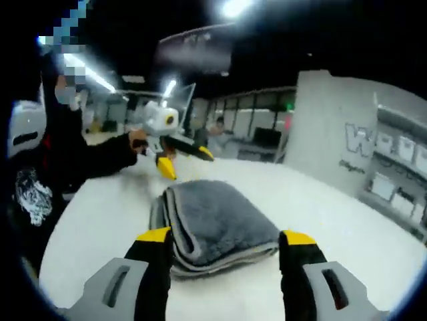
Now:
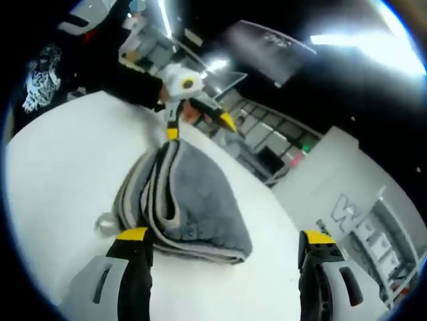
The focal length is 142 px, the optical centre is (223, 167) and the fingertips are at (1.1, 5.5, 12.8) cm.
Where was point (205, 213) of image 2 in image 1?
[221, 230]
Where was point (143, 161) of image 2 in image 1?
[154, 215]
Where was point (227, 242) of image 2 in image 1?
[251, 242]
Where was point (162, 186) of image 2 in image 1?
[177, 228]
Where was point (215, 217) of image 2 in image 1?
[233, 226]
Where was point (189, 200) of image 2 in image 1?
[203, 227]
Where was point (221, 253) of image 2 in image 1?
[253, 252]
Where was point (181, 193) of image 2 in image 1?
[194, 225]
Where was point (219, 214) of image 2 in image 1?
[236, 222]
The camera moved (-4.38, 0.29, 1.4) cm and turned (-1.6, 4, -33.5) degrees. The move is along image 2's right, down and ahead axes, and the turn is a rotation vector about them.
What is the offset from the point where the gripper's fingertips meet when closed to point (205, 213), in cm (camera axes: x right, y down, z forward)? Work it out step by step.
Match in image 1: (221, 230)
Lens distortion: too large to triangulate
Depth by eye: about 15.5 cm
Right of the camera: about -2.1 cm
Down from the camera: about 5.3 cm
From the fingertips = (right, down, depth) - fingertips = (-2.1, 5.3, 15.5) - (1.1, 5.5, 12.8) = (-3.2, -0.2, 2.7) cm
Is that point where the fingertips would close? no
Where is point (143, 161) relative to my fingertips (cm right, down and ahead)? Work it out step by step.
Match in image 1: (154, 215)
Lens distortion: too large to triangulate
Depth by eye: about 18.5 cm
Right of the camera: about -11.8 cm
Down from the camera: about -0.9 cm
From the fingertips = (right, down, depth) - fingertips = (-11.8, -0.9, 18.5) - (1.1, 5.5, 12.8) = (-12.9, -6.4, 5.7) cm
Is that point where the fingertips would close? no
